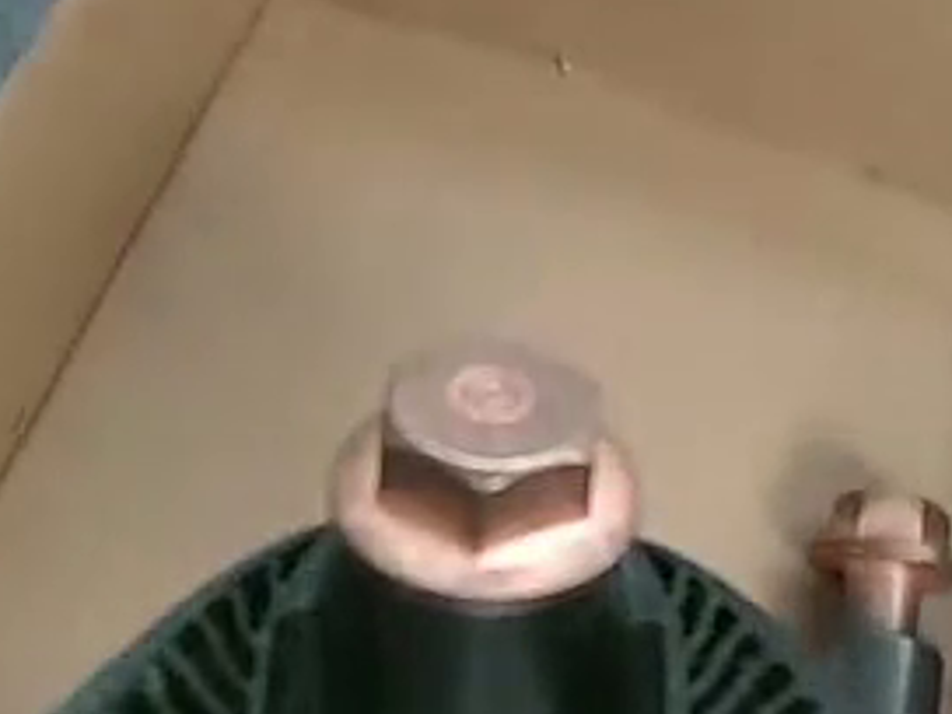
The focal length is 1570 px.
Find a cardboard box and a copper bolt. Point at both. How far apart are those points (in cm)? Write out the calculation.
Cardboard box: at (407, 64), depth ≈ 24.8 cm
Copper bolt: at (890, 554), depth ≈ 20.3 cm
Offset across the image ≈ 9.6 cm
Depth offset = 24.8 − 20.3 = 4.5 cm
Distance = √(offset across the image² + depth offset²) = √(9.6² + 4.5²) = 10.6 cm
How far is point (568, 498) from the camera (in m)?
0.10
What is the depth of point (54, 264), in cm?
20.7
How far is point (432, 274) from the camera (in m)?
0.23
